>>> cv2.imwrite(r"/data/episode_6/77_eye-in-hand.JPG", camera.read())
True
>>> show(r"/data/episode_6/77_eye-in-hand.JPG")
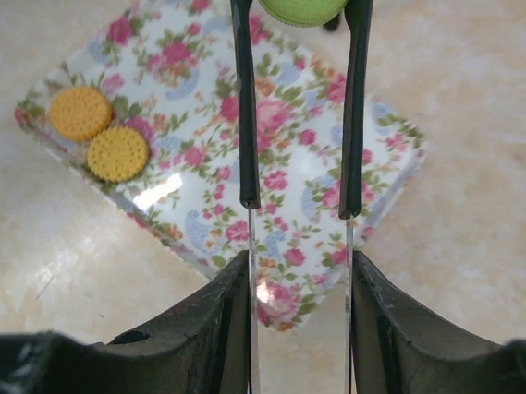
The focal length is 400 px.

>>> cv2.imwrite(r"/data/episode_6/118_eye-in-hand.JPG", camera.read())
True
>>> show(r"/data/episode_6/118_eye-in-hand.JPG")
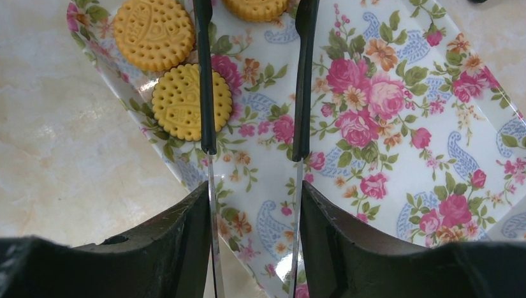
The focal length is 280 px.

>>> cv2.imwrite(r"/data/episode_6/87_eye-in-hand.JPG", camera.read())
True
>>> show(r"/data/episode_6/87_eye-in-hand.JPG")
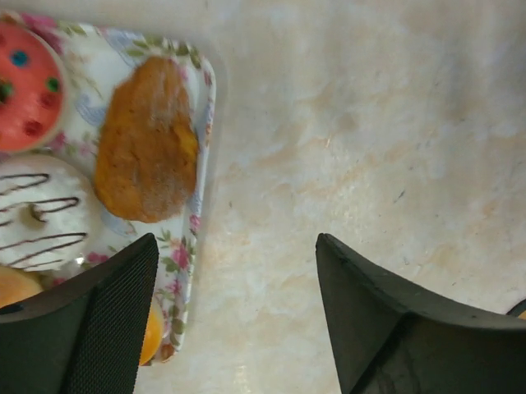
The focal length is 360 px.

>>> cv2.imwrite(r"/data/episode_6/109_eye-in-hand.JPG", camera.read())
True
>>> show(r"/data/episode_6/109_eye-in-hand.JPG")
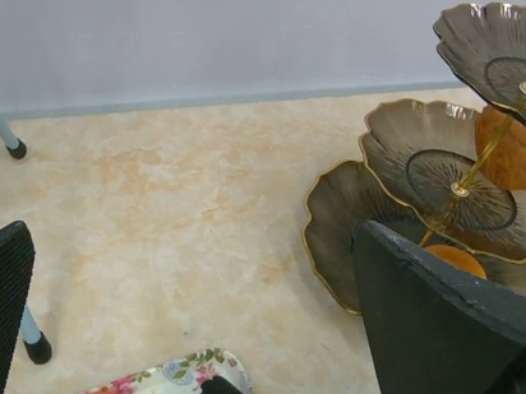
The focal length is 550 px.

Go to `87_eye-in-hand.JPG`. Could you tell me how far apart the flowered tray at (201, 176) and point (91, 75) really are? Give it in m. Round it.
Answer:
0.09 m
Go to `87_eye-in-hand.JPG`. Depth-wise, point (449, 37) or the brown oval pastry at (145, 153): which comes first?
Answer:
The brown oval pastry at (145, 153)
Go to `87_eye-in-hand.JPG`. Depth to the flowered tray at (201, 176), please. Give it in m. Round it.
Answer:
0.22 m
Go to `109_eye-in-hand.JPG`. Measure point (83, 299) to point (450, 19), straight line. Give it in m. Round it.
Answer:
0.40 m
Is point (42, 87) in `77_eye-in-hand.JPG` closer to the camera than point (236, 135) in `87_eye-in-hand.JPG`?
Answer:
No
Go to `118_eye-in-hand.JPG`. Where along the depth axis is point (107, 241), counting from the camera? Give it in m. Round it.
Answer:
0.07 m
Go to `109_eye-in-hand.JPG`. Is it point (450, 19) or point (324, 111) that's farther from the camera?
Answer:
Point (324, 111)
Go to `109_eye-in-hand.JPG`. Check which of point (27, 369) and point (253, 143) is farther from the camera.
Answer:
Point (253, 143)
